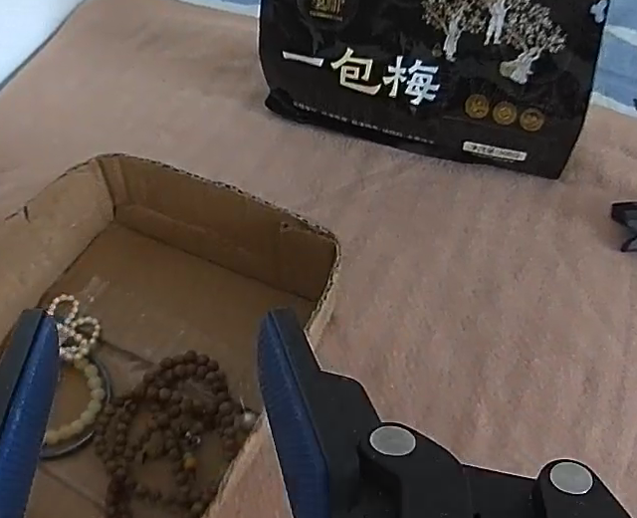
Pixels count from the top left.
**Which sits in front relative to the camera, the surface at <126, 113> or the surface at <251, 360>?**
the surface at <251, 360>

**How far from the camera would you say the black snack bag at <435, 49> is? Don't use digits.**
fifteen inches

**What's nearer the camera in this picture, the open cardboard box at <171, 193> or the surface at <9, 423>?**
the surface at <9, 423>

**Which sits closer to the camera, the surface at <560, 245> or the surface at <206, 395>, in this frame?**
the surface at <206, 395>

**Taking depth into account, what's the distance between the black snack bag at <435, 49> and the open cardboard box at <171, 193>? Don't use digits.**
eight inches

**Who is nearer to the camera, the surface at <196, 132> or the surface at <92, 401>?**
the surface at <92, 401>

